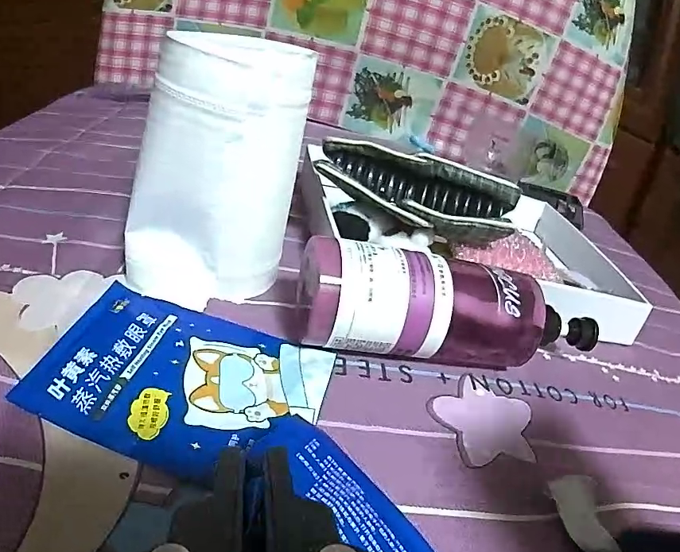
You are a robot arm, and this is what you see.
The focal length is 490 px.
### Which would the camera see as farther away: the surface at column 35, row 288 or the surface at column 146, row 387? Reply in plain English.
The surface at column 35, row 288.

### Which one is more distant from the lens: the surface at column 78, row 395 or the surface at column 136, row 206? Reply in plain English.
The surface at column 136, row 206, by depth.

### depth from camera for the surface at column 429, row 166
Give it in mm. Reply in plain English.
Around 311 mm.

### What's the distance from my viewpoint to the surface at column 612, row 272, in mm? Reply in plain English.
The depth is 390 mm.

